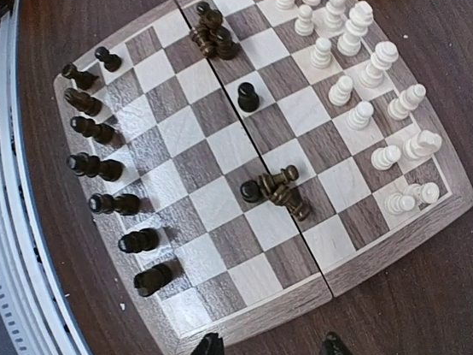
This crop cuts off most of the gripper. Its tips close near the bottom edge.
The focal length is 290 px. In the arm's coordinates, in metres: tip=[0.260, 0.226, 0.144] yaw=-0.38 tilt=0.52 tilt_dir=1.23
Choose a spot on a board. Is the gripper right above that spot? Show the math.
Board: at (253, 269)
Going straight down, the gripper lands at: (273, 283)
Offset right in the picture ~ -0.014 m
Offset up in the picture ~ 0.011 m
Picture right, in the arm's axes = (cos(yaw), sin(yaw)) = (cos(-0.38), sin(-0.38)) = (0.929, -0.371)
Picture up, in the arm's axes = (-sin(yaw), cos(yaw)) = (0.371, 0.929)
Move = offset right * picture right + offset up * picture up = -0.014 * (0.929, -0.371) + 0.011 * (0.371, 0.929) = (-0.009, 0.015) m
Goal = tip + move = (0.260, 0.226) + (-0.009, 0.015) = (0.251, 0.241) m
Length of the move = sqrt((-0.009)**2 + 0.015**2) = 0.017 m
Lined up (within 0.02 m)? 0.017 < 0.02, so yes
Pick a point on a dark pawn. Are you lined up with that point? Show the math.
Dark pawn: at (125, 204)
Going straight down, the gripper lands at: (273, 283)
Offset right in the picture ~ -0.105 m
Offset up in the picture ~ 0.056 m
Picture right, in the arm's axes = (cos(yaw), sin(yaw)) = (cos(-0.38), sin(-0.38)) = (0.929, -0.371)
Picture up, in the arm's axes = (-sin(yaw), cos(yaw)) = (0.371, 0.929)
Move = offset right * picture right + offset up * picture up = -0.105 * (0.929, -0.371) + 0.056 * (0.371, 0.929) = (-0.077, 0.091) m
Goal = tip + move = (0.260, 0.226) + (-0.077, 0.091) = (0.183, 0.317) m
Length of the move = sqrt((-0.077)**2 + 0.091**2) = 0.119 m
Lined up (within 0.02 m)? 0.119 >= 0.02, so no
